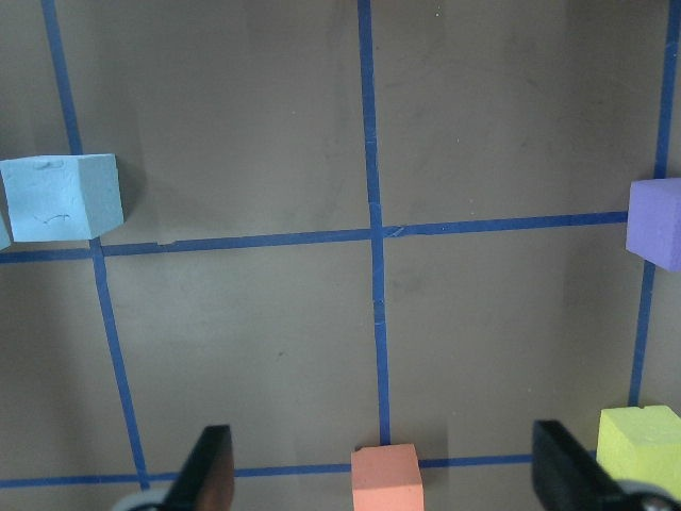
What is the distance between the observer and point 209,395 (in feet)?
1.539

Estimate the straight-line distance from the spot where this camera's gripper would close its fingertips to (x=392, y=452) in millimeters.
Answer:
337

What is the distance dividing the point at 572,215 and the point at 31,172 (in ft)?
1.388

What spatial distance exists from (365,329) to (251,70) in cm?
23.9

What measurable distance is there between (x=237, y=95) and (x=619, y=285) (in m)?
0.364

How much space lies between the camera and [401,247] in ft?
1.401

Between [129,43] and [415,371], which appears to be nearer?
[129,43]

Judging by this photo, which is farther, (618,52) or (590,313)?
(590,313)

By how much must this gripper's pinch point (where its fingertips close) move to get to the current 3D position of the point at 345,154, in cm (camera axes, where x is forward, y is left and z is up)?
(24.6, 1.0, 14.0)

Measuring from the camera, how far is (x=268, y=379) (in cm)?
46.4

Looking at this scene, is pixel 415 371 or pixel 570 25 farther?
pixel 415 371

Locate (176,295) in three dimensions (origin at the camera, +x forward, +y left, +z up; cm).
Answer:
(44.2, 14.9, -3.6)

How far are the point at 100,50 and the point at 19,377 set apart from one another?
310mm

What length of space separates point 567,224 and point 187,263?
32.8 cm

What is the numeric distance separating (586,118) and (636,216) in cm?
9.0

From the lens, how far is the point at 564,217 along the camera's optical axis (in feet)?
1.373

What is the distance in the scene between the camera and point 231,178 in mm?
412

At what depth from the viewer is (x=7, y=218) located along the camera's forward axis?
0.426 metres

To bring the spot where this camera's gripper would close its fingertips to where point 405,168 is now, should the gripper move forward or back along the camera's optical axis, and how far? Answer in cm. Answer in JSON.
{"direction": "forward", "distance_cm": 24.8}

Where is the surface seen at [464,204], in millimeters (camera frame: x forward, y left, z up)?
(416, -102, 43)

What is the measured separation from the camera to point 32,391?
1.544 ft

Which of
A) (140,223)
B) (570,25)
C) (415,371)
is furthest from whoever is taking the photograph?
(415,371)

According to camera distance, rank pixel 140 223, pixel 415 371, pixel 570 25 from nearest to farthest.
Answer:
pixel 570 25
pixel 140 223
pixel 415 371

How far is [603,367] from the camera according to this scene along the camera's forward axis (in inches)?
17.98

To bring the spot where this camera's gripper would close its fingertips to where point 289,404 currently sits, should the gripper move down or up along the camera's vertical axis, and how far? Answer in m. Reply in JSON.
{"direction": "down", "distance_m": 0.083}

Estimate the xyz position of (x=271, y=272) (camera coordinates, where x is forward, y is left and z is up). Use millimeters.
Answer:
(434, 62, -14)

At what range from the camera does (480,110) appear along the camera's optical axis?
39.5 centimetres
